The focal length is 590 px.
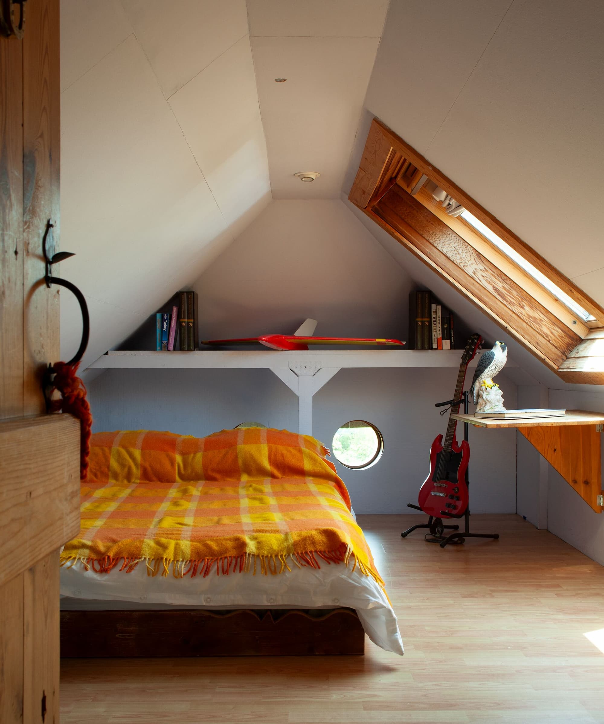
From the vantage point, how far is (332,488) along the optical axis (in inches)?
128

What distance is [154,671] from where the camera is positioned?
2.18 meters

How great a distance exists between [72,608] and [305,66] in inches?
87.2

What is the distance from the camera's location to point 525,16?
132 cm

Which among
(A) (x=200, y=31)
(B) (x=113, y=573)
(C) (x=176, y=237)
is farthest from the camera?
(C) (x=176, y=237)

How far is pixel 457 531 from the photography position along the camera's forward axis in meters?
4.03

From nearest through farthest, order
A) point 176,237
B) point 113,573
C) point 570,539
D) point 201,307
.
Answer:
point 113,573
point 176,237
point 570,539
point 201,307

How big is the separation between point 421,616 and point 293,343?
2.00 m

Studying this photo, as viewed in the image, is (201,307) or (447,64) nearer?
(447,64)

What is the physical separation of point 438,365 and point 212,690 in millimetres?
2599

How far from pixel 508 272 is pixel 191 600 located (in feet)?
7.60

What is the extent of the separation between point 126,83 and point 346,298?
3.03 metres

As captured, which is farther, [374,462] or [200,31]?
[374,462]

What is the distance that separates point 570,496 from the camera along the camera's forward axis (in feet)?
12.0

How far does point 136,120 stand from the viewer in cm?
176

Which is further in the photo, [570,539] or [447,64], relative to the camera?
[570,539]

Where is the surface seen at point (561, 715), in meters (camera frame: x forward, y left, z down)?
(1.91, -0.85, 1.15)

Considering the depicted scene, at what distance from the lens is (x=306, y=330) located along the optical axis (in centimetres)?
429

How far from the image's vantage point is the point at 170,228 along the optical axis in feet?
9.26

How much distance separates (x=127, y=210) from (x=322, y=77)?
35.6 inches

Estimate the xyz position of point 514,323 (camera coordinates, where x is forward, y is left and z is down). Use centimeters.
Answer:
(329, -119, -22)

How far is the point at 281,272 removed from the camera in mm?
4395

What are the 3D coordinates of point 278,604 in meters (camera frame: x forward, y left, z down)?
(2.24, 0.09, 0.93)
